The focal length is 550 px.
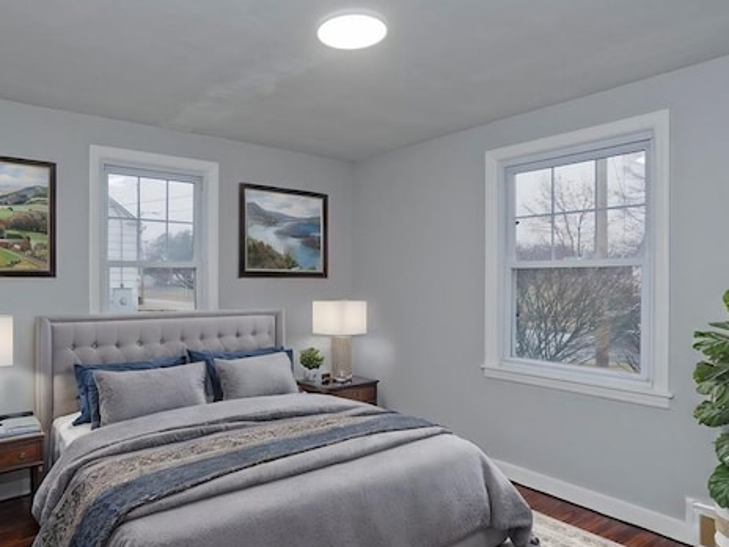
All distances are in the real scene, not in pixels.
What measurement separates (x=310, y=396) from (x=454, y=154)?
220 centimetres

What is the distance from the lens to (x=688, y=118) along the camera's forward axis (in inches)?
126

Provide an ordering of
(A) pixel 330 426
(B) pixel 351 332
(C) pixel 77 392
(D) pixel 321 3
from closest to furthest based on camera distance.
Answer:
(D) pixel 321 3, (A) pixel 330 426, (C) pixel 77 392, (B) pixel 351 332

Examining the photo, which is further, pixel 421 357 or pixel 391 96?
pixel 421 357

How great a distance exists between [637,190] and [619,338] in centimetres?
91

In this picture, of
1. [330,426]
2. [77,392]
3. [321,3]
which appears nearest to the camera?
[321,3]

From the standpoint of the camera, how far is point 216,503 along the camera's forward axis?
2.01 meters

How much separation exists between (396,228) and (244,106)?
182cm

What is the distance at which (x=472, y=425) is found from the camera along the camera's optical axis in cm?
427

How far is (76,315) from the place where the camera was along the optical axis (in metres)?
3.55

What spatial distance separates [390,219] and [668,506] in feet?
9.50

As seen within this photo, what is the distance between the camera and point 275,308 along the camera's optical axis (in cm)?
465

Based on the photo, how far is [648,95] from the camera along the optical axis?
3.35 meters

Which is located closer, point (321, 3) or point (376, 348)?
point (321, 3)

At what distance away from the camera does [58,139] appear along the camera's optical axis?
11.7 ft

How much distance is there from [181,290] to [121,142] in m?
1.19

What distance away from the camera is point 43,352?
332cm

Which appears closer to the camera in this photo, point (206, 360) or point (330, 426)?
point (330, 426)

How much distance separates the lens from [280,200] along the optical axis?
478 cm

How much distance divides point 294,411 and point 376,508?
2.99 ft

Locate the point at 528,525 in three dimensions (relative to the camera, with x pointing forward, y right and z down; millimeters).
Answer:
(2820, 819, 1274)

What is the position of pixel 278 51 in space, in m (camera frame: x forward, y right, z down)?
(2.76, -0.44, -1.12)

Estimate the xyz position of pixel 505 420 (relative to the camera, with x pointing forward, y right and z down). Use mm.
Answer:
(4053, 1007, 1068)
